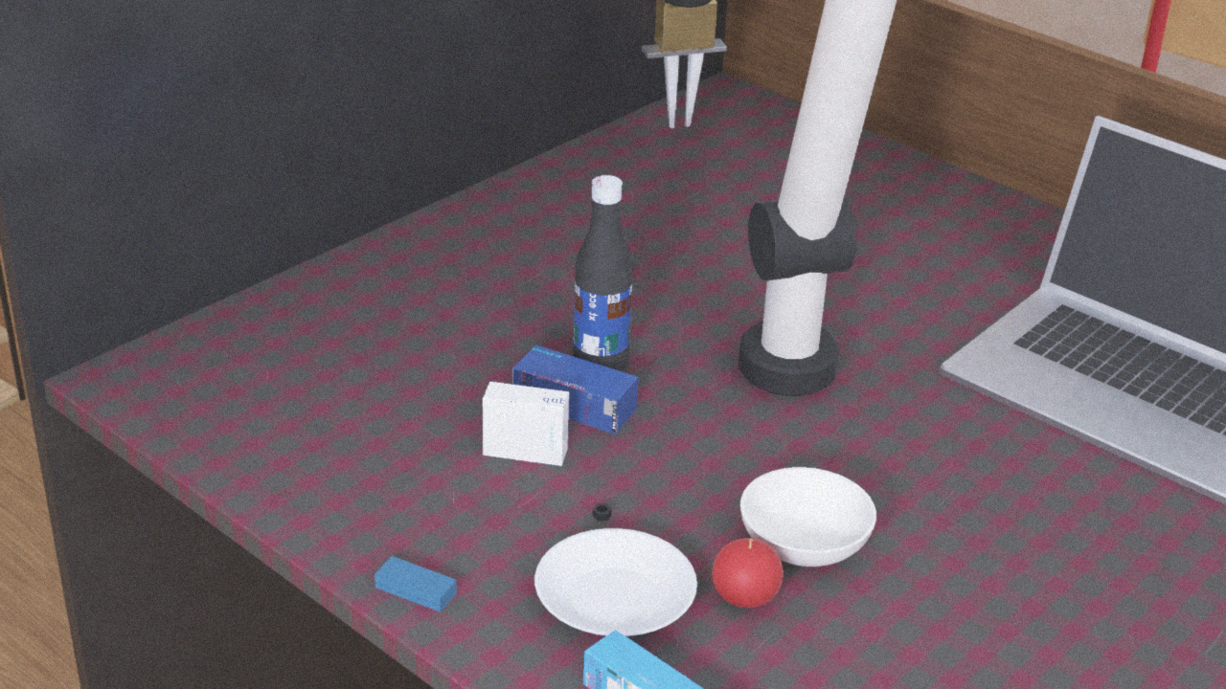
For the box at pixel (525, 423) versus point (624, 683), closer to the camera is point (624, 683).
From the viewpoint of this photo, the bottle at pixel (603, 282) is 1.83 m away.
In the depth comparison of the laptop at pixel (1125, 313) and the nut at pixel (601, 512), the closer one is the nut.
